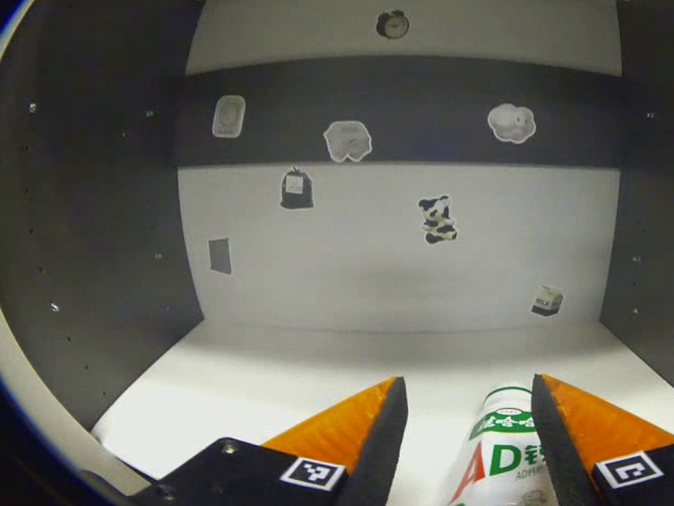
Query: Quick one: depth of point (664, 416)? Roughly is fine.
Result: 16 cm
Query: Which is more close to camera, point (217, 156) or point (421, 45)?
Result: point (421, 45)
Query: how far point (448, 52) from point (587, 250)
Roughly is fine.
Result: 29 cm
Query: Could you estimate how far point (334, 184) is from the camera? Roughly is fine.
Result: 35 cm
